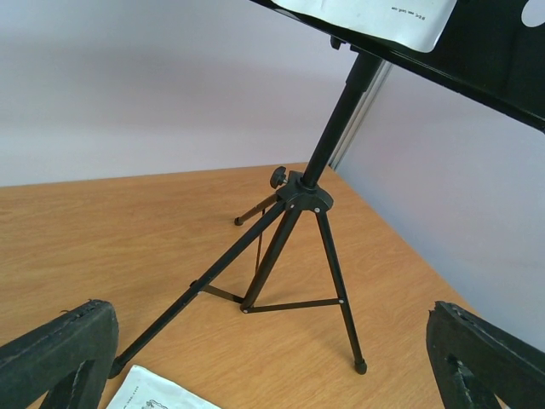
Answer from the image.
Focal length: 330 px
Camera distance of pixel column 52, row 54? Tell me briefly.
Relative to the camera, pixel column 52, row 54 sits at a depth of 48.3 centimeters.
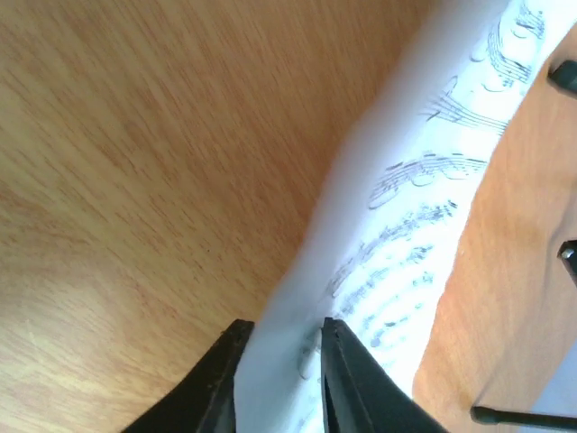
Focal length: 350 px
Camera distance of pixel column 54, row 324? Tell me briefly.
Relative to the camera, pixel column 54, row 324 sits at a depth of 9.7 centimeters.
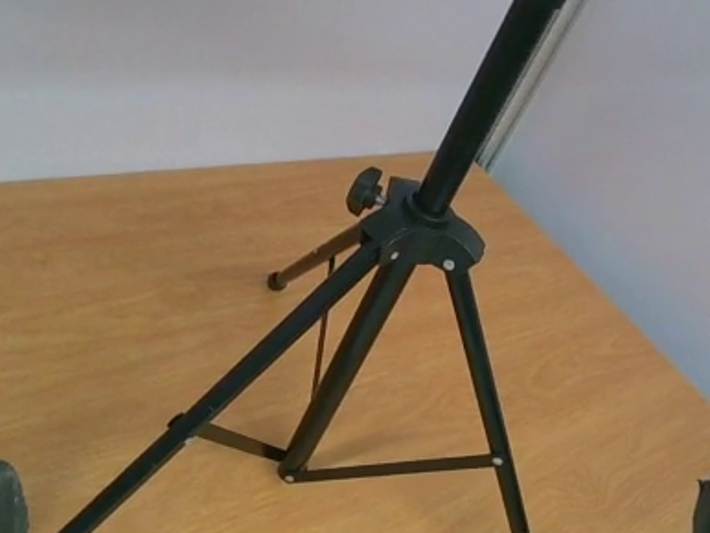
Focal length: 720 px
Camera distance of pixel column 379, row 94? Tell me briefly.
Relative to the camera, pixel column 379, row 94 sits at a depth of 85.8 centimeters.
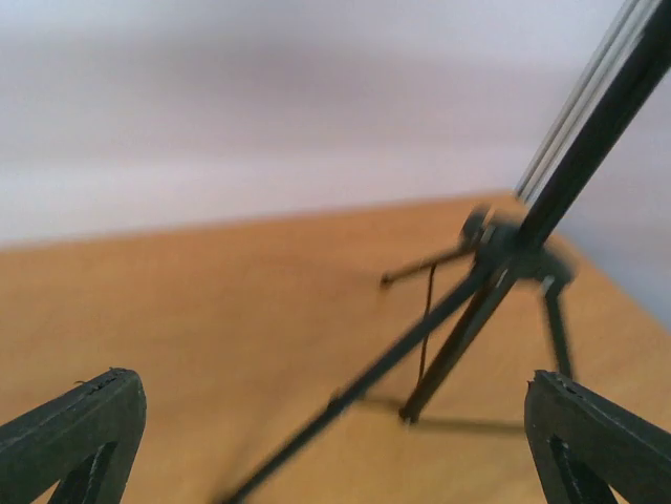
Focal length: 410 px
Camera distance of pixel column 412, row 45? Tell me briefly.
Relative to the camera, pixel column 412, row 45 sits at a depth of 55.2 centimeters.
